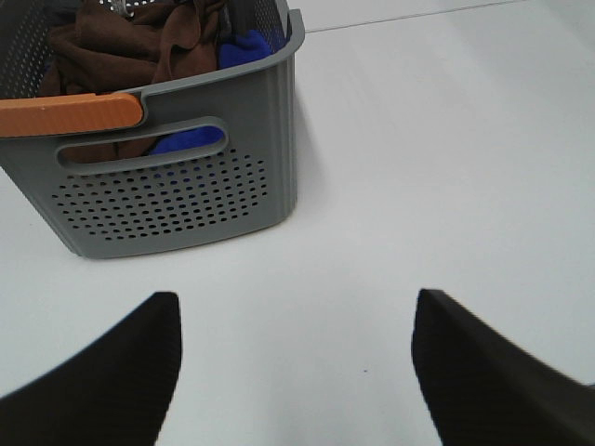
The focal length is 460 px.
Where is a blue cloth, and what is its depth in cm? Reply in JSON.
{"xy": [246, 48], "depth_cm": 57.7}
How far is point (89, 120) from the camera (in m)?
0.29
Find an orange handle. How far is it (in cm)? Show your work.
Location: (57, 115)
Edge pixels: (69, 96), (72, 132)
Size in the image = sqrt((72 - 69)^2 + (132 - 96)^2) = 36 px
Physical size ≈ 2.3 cm
Distance from the camera = focal length * physical size / size in the image = 460 * 2.3 / 36 = 29.4 cm
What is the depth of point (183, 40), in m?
0.48
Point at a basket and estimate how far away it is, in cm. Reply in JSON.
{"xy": [230, 188], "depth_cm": 39.0}
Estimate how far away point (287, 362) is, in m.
0.37
